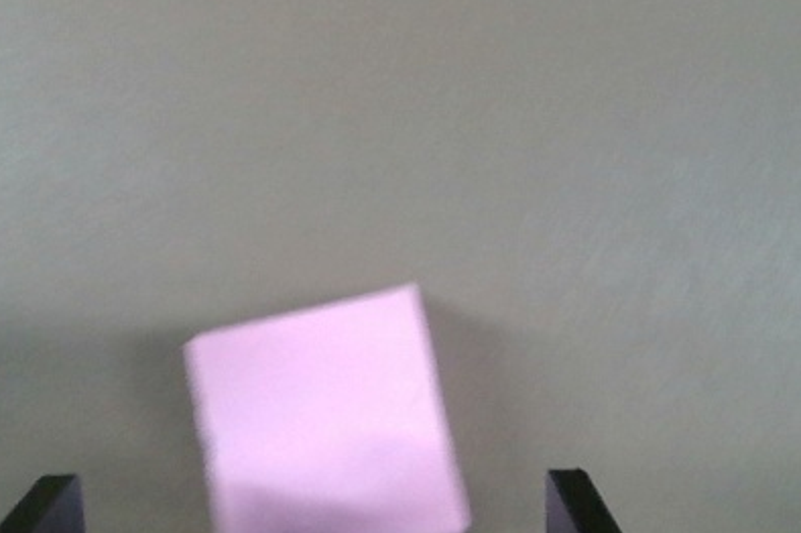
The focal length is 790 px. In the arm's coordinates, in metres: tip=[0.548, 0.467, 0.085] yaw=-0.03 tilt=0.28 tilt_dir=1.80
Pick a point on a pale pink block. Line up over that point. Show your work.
Pale pink block: pixel (320, 409)
Spot straight below the gripper: (334, 458)
Error right in the image ~ -0.003 m
Error up in the image ~ 0.011 m
Image right, in the arm's axes = (cos(yaw), sin(yaw)) = (cos(-0.03), sin(-0.03)) = (1.000, -0.030)
Image up, in the arm's axes = (-sin(yaw), cos(yaw)) = (0.030, 1.000)
Move = error right * image right + error up * image up = -0.003 * (1.000, -0.030) + 0.011 * (0.030, 1.000) = (-0.003, 0.011) m
Target = tip + move = (0.548, 0.467) + (-0.003, 0.011) = (0.545, 0.478) m
Distance to move = sqrt((-0.003)**2 + 0.011**2) = 0.011 m
Lined up already (within 0.02 m)? 0.011 < 0.02, so yes
